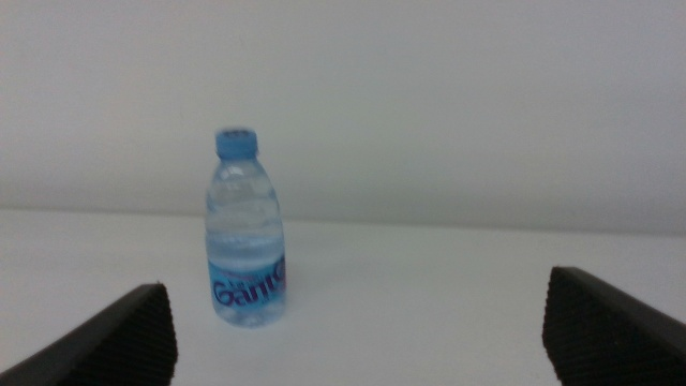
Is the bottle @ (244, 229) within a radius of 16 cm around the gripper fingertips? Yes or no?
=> No.
